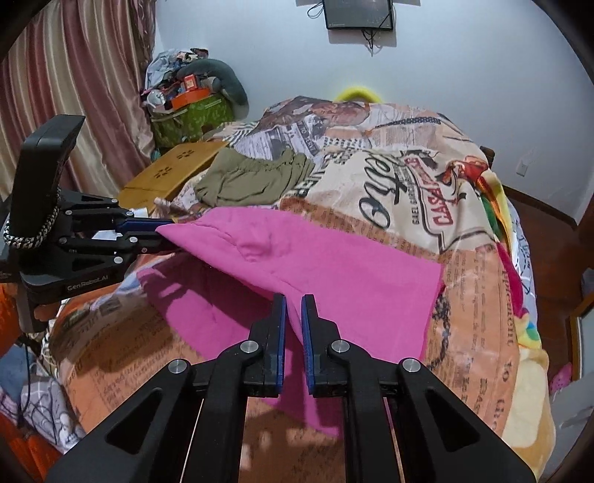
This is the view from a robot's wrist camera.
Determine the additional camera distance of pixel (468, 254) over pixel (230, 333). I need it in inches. 3.0
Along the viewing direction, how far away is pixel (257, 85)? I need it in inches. 55.2
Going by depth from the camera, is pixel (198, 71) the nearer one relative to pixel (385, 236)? no
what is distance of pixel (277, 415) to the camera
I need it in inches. 5.2
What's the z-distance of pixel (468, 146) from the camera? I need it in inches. 16.3
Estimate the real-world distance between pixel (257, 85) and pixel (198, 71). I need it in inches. 18.4
